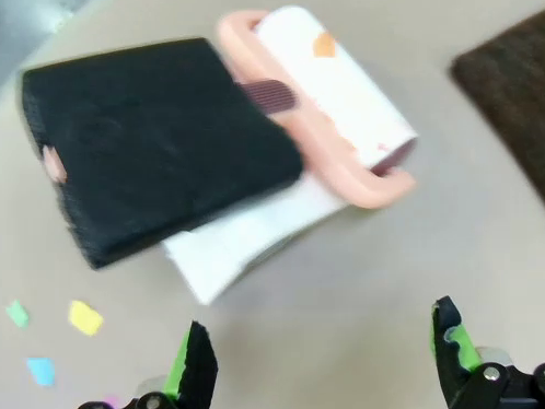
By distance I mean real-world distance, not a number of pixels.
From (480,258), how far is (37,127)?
0.787ft

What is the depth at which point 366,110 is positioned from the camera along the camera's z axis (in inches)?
7.37

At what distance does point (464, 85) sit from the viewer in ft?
0.76

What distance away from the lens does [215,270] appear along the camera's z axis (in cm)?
21.9

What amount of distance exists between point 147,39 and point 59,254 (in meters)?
0.17

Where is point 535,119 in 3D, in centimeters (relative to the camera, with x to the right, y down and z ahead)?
(17.0, -5.3, 21.3)

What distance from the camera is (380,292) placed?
228 millimetres

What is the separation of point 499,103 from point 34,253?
0.35 meters

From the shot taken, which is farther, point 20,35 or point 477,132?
point 20,35

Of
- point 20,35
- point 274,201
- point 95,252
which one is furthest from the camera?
point 20,35

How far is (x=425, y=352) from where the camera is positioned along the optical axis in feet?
0.72

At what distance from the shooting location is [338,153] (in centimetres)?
17.9

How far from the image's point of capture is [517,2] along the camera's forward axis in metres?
0.23

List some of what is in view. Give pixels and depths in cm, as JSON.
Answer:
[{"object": "nearby paper scraps", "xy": [87, 317], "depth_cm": 25.4}]

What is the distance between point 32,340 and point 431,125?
12.99 inches

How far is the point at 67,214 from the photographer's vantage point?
0.11 meters

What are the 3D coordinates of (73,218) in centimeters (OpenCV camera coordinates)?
(-5.9, 0.4, 10.8)

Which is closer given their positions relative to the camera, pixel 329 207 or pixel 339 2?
pixel 329 207
